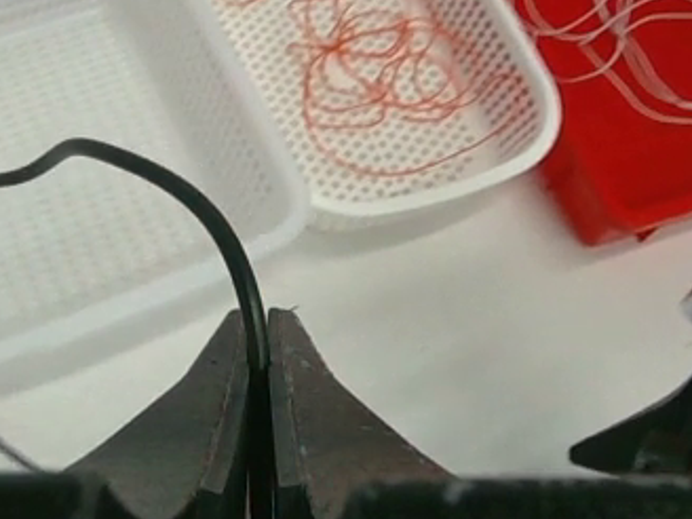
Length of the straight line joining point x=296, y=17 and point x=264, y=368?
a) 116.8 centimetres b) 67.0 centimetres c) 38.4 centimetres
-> b) 67.0 centimetres
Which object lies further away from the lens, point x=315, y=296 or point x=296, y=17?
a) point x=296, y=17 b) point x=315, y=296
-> a) point x=296, y=17
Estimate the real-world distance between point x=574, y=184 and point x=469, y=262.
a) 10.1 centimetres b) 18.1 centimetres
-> a) 10.1 centimetres
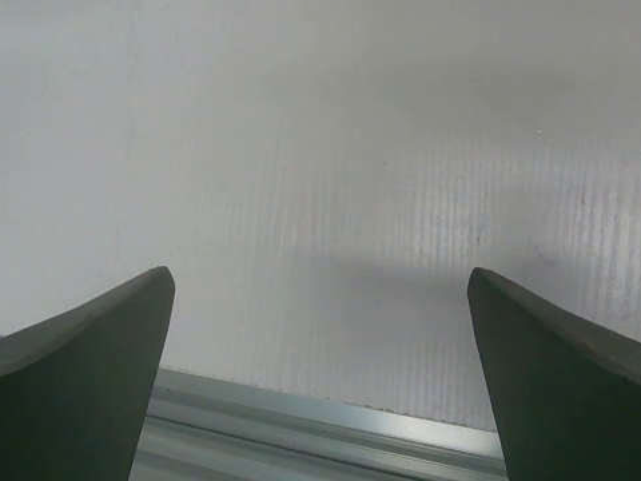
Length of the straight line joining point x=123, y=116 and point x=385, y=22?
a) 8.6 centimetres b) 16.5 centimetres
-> b) 16.5 centimetres
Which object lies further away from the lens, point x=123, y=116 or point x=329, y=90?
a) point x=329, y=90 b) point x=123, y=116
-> b) point x=123, y=116
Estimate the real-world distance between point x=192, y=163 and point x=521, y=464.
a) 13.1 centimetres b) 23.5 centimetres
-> b) 23.5 centimetres
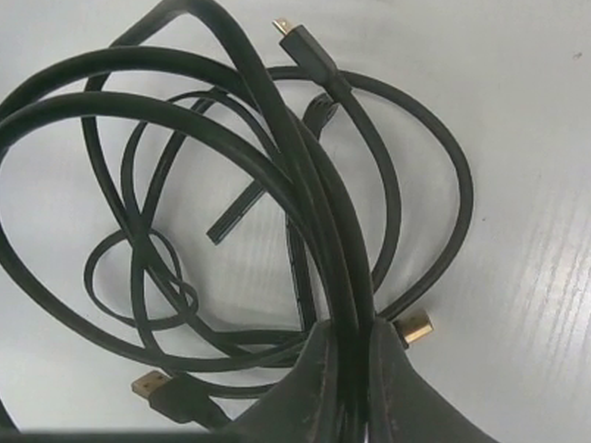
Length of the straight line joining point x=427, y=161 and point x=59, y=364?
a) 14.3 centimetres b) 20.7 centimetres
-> b) 20.7 centimetres
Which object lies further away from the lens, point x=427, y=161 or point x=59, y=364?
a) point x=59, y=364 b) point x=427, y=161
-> a) point x=59, y=364
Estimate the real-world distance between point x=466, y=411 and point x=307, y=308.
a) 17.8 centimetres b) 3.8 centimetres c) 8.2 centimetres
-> c) 8.2 centimetres
